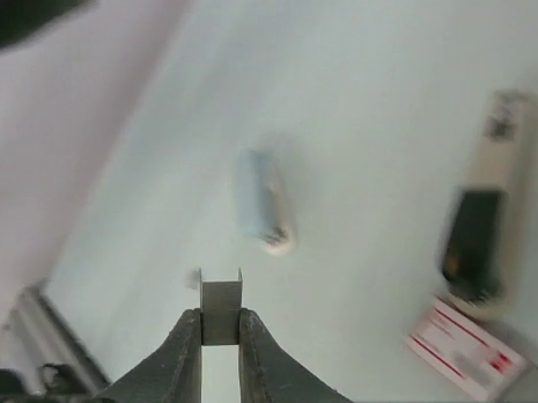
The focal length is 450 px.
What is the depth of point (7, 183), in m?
0.665
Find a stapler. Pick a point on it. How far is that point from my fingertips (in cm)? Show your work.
Where the fingertips would meet: pixel (221, 320), depth ≈ 14.9 cm
Stapler: pixel (480, 257), depth ≈ 25.3 cm
Ahead = object depth - fingertip depth = 25.3 - 14.9 = 10.4 cm
Right of the fingertips ≈ 14.5 cm
Down from the fingertips ≈ -2.4 cm
Straight-line distance = √(ahead² + right² + down²) = √(10.4² + 14.5² + (-2.4)²) = 18.0 cm
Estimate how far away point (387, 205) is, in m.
0.371
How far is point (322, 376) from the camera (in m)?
0.359
